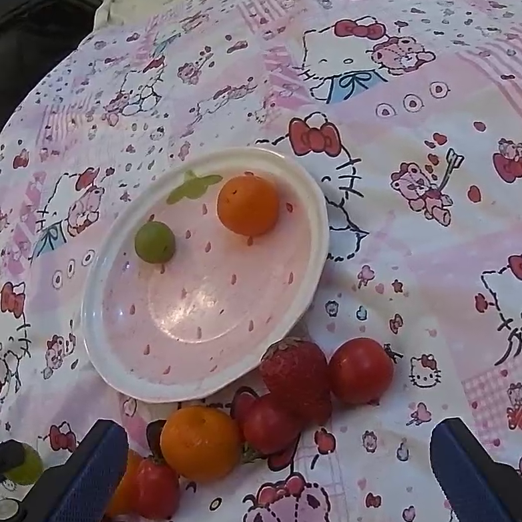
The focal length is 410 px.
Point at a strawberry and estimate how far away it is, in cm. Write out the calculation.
Position in the image: (293, 368)
Edge pixels: (269, 347), (331, 401)
Apparent size = sqrt((331 - 269)^2 + (401 - 347)^2) = 82 px
Physical size ≈ 4.0 cm
Depth = focal length * physical size / apparent size = 410 * 4.0 / 82 = 20.0 cm
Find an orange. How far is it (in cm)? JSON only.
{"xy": [200, 438], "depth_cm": 20.4}
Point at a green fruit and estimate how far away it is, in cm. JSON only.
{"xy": [155, 245], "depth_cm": 30.2}
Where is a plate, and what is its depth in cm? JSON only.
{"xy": [178, 329], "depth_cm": 28.3}
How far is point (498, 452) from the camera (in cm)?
15.3
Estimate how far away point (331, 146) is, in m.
0.272
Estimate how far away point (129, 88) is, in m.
0.467
